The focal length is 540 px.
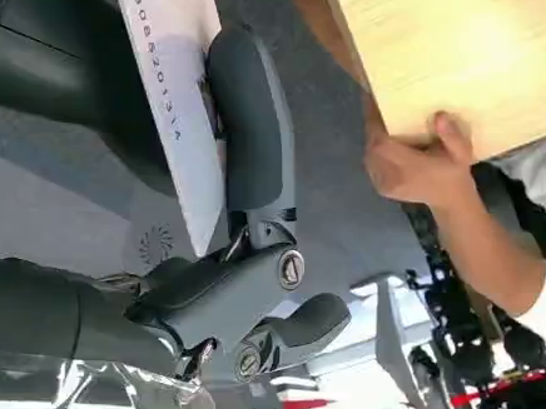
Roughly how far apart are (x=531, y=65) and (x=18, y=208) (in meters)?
1.86

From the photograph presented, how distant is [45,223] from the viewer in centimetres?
208.7

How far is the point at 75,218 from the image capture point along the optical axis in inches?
82.84

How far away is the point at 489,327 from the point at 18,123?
1721 mm

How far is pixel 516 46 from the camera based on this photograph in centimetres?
46.7

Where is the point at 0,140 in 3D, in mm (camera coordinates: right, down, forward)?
(-821, -192, 1574)

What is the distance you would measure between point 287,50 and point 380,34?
45.50 inches

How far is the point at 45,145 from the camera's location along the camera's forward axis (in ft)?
5.40

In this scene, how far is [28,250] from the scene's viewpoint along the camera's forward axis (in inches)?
89.16

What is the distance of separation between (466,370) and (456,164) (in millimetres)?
1560

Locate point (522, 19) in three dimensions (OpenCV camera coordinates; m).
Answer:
(0.200, -0.149, 0.437)

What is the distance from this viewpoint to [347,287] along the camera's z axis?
13.090 feet

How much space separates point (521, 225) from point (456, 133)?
2.325 ft

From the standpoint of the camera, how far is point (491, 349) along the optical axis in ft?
6.44

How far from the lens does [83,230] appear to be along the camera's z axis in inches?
87.43

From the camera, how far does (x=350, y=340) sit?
547.4 centimetres

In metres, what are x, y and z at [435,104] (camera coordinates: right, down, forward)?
(0.152, -0.095, 0.518)

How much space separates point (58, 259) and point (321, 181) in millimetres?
1225
